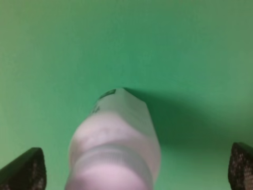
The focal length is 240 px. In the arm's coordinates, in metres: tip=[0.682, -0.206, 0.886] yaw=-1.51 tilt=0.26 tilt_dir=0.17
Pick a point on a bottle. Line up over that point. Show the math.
Bottle: at (119, 138)
Where the gripper would land: (134, 157)
Offset right in the picture ≈ -0.007 m
Offset up in the picture ≈ 0.008 m
Picture right, in the arm's axes = (cos(yaw), sin(yaw)) = (cos(-1.51), sin(-1.51)) = (0.061, -0.998)
Picture up, in the arm's axes = (-sin(yaw), cos(yaw)) = (0.998, 0.061)
Move = offset right * picture right + offset up * picture up = -0.007 * (0.061, -0.998) + 0.008 * (0.998, 0.061) = (0.008, 0.007) m
Target = tip + move = (0.682, -0.206) + (0.008, 0.007) = (0.690, -0.199) m
Distance to move = sqrt(0.008^2 + 0.007^2) = 0.011 m
Lined up before the move (within 0.02 m)? 0.011 < 0.02, so yes
